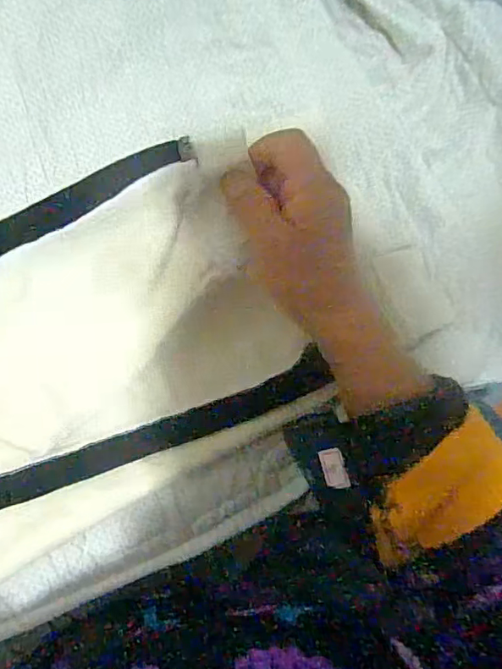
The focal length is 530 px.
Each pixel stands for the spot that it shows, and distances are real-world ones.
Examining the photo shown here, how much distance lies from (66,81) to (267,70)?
0.16 metres

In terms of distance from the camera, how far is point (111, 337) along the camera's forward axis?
1.123 ft

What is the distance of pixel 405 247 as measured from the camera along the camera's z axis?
16.74 inches

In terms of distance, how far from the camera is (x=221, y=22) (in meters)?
0.44

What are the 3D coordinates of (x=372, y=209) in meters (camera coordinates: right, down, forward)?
(0.091, -0.097, 0.430)

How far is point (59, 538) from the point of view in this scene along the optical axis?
1.113 feet

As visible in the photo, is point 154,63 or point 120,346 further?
point 154,63

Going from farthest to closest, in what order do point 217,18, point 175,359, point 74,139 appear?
point 217,18 → point 74,139 → point 175,359

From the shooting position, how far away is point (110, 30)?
408mm

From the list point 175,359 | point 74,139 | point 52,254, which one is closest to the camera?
point 52,254

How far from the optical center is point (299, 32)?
444 mm

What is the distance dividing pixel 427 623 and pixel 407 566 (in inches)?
1.14

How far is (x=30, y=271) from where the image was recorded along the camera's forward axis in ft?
1.07

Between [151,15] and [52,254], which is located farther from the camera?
[151,15]

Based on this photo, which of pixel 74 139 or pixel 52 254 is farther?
pixel 74 139

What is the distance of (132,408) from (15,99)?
9.60 inches

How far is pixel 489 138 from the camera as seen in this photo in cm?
45.3

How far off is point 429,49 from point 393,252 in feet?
0.56

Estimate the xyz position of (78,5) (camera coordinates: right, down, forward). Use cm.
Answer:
(-13.3, -25.0, 39.9)

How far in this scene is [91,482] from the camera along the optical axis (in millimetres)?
346

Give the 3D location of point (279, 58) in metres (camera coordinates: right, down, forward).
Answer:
(0.020, -0.220, 0.438)

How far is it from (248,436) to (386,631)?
5.67 inches

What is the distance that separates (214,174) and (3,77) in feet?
0.63
